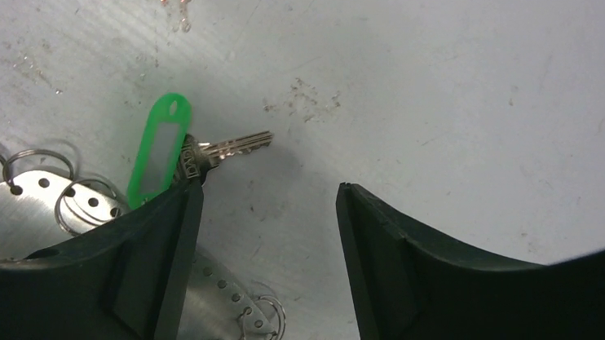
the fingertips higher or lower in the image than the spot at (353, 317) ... higher
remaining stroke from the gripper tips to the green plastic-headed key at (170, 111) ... 24 millimeters
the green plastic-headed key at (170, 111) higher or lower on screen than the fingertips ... higher
